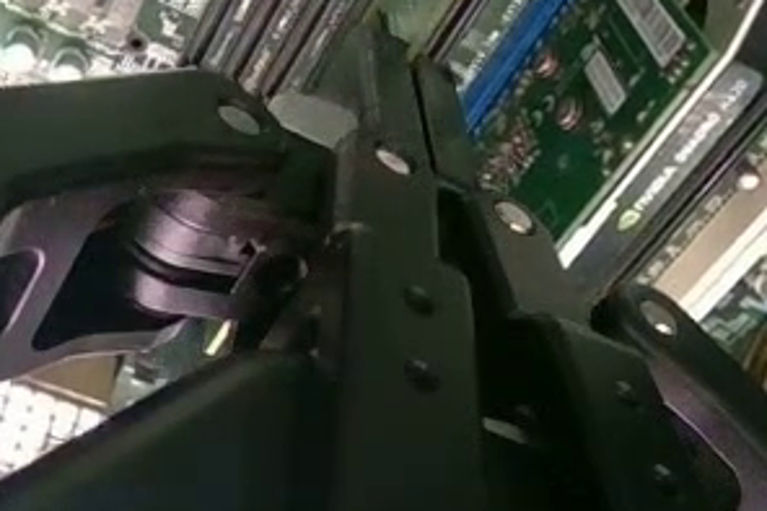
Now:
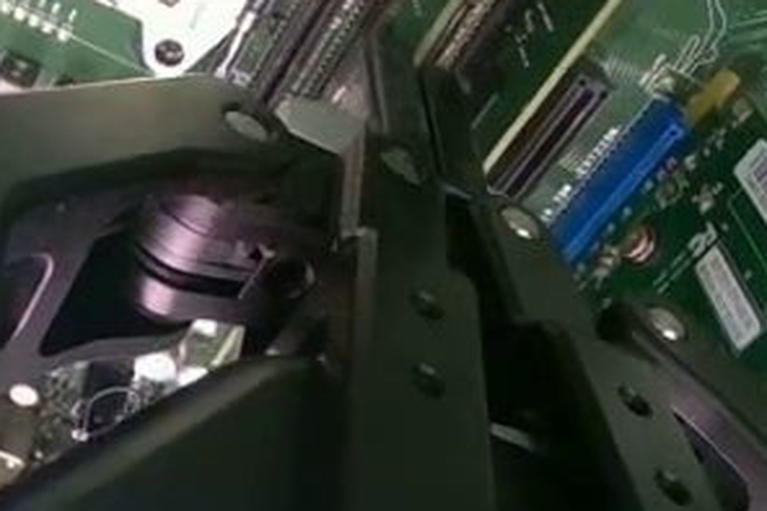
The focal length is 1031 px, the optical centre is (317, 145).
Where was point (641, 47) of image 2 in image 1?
out of view
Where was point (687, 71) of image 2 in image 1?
out of view
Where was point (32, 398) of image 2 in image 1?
hidden
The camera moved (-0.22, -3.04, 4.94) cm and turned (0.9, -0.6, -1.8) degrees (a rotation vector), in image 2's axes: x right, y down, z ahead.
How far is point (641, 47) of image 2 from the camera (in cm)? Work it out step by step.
Same point in image 1: out of view, so can't triangulate
Depth by eye ≈ 18.8 cm
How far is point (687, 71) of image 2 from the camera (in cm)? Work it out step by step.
Same point in image 1: out of view, so can't triangulate
Depth by eye ≈ 19.0 cm
